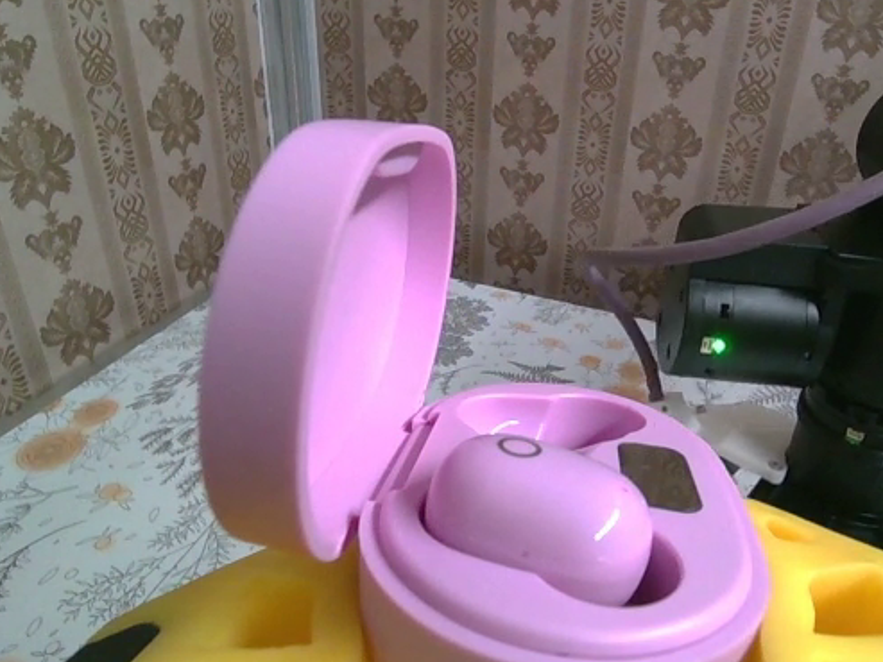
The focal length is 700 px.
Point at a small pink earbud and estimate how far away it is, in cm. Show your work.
Location: (522, 503)
Edges: (438, 469), (649, 554)
Apparent size = sqrt((649 - 438)^2 + (554 - 469)^2) = 227 px
True size ≈ 2.2 cm
Depth = focal length * true size / apparent size = 700 * 2.2 / 227 = 6.8 cm
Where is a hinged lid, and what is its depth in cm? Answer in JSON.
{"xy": [314, 271], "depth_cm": 5.8}
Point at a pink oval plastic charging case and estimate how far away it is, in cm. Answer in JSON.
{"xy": [321, 203], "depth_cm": 6.0}
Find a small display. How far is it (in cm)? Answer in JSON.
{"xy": [660, 471], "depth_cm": 8.2}
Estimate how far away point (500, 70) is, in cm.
68.1
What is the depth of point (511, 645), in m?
0.06
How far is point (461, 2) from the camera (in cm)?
66.4
